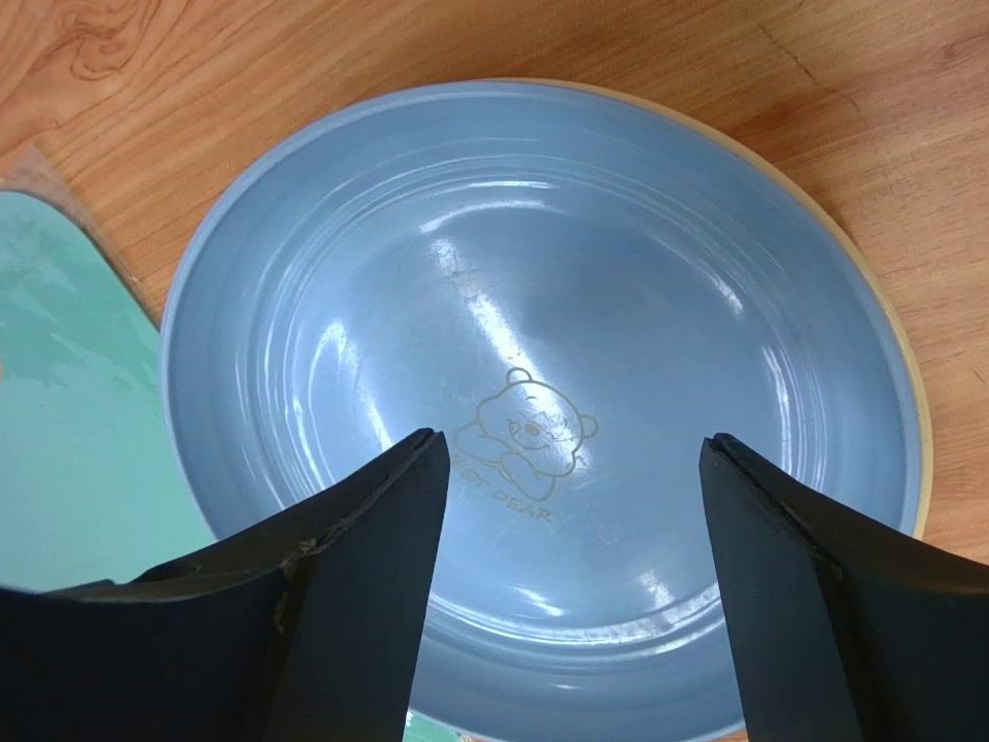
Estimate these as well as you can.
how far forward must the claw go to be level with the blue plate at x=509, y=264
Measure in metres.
Around 0.047 metres.
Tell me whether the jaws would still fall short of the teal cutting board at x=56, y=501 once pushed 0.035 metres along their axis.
Yes.
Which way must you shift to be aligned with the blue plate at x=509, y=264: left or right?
Left.
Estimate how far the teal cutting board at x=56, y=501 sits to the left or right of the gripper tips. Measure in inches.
9.1 inches left.
